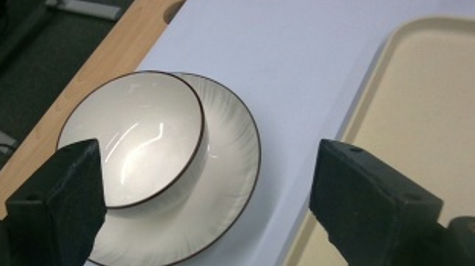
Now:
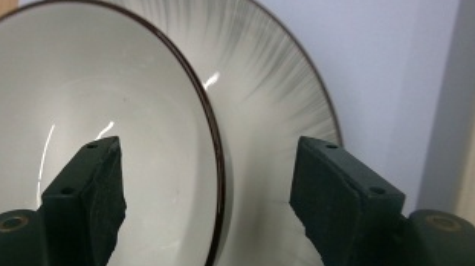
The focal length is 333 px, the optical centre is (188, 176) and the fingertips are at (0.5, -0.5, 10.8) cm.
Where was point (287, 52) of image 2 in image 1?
[249, 124]
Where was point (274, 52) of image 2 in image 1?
[244, 124]
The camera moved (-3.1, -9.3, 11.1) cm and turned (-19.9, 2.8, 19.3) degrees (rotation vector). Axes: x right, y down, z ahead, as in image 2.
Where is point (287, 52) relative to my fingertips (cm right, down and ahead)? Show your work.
In image 1: (249, 124)
Lens distortion: small
With the camera's turn undone = (249, 124) rotated by (19.9, -2.8, -19.3) degrees = (195, -22)
Disparity in x = 195 - 287 = -92 px
Pixels from centre = 195 - 188 = 7 px
Depth = (focal length · move right - pixels from centre · move ahead) / disparity = (333 · (-3.1) - 7 · 11.1) / (-92) = (-1032.3 - 77.7) / (-92) = -1110 / (-92) = 12.1 cm
Right of the camera = (x - centre x) · depth / focal length = (287 - 188) · 12.1 / 333 = 3.6 cm
Down from the camera = (y - centre y) · depth / focal length = (52 - 176) · 12.1 / 333 = -4.5 cm
Offset = (right, down, depth) - fingertips = (3.6, -4.5, 12.1) - (0.5, -0.5, 10.8) = (3.1, -4.0, 1.3) cm
Between the fingers? no
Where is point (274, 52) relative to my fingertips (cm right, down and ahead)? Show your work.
In image 1: (244, 124)
Lens distortion: small
With the camera's turn undone = (244, 124) rotated by (19.9, -2.8, -19.3) degrees = (190, -20)
Disparity in x = 190 - 274 = -84 px
Pixels from centre = 190 - 188 = 2 px
Depth = (focal length · move right - pixels from centre · move ahead) / disparity = (333 · (-3.1) - 2 · 11.1) / (-84) = (-1032.3 - 22.2) / (-84) = -1054.5 / (-84) = 12.6 cm
Right of the camera = (x - centre x) · depth / focal length = (274 - 188) · 12.6 / 333 = 3.3 cm
Down from the camera = (y - centre y) · depth / focal length = (52 - 176) · 12.6 / 333 = -4.7 cm
Offset = (right, down, depth) - fingertips = (3.3, -4.7, 12.6) - (0.5, -0.5, 10.8) = (2.8, -4.2, 1.8) cm
Between the fingers? no
